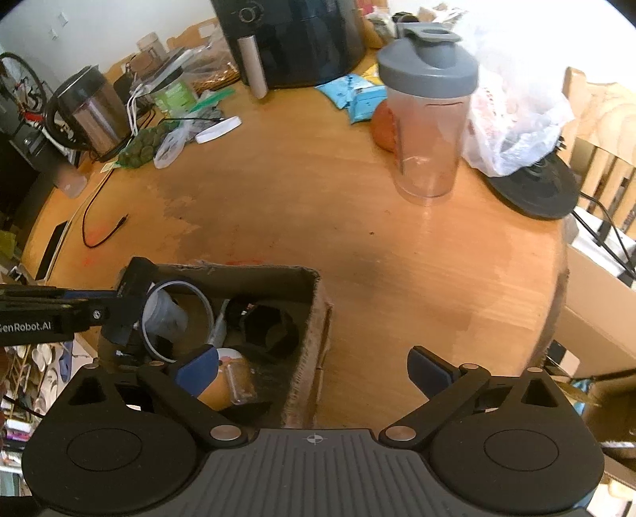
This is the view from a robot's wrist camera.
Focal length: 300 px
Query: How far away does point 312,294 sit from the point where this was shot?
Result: 26.9 cm.
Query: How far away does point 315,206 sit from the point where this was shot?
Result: 36.1 cm.
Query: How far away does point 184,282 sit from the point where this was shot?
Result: 28.6 cm.
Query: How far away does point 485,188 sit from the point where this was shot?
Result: 31.9 cm.
